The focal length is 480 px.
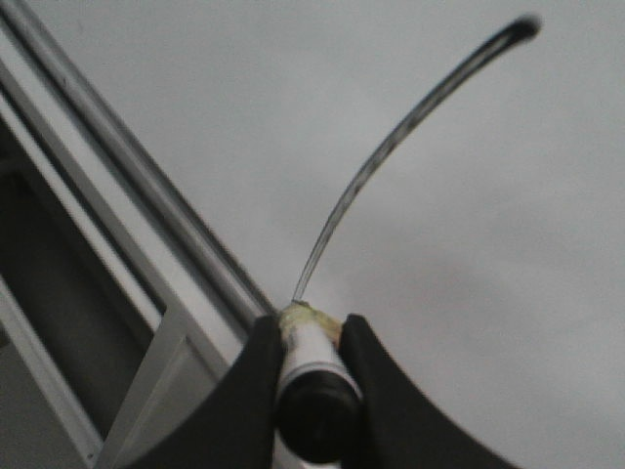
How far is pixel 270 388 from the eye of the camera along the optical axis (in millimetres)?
82

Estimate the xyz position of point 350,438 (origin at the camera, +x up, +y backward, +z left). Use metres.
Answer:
(-0.036, -0.080, -0.006)

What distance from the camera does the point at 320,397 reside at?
80 mm

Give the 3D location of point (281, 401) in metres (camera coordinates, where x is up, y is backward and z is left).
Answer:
(-0.029, -0.080, 0.006)

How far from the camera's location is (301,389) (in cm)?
8.1

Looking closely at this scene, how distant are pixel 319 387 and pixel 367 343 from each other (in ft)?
0.066

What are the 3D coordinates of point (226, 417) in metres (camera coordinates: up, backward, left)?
(-0.029, -0.073, 0.014)

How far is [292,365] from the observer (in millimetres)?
88

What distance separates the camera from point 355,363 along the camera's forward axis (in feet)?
0.297

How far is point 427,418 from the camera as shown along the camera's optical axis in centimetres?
7.3

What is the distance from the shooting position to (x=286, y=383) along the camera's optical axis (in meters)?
0.083

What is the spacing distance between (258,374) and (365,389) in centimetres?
1.9

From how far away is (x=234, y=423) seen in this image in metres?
0.071

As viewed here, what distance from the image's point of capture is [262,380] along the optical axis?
83mm

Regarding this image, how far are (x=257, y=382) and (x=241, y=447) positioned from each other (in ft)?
0.059
